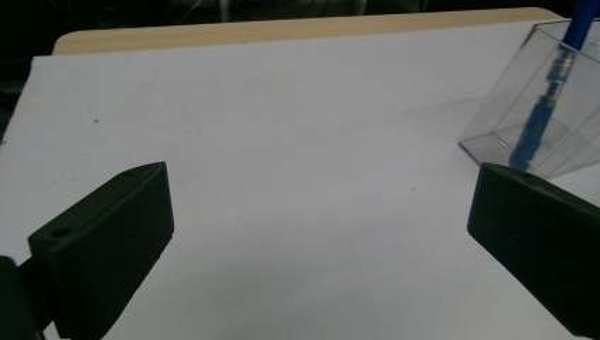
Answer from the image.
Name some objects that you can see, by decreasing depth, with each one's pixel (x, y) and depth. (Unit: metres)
blue pen: [528, 143], 0.217 m
clear plastic pen holder: [570, 140], 0.207 m

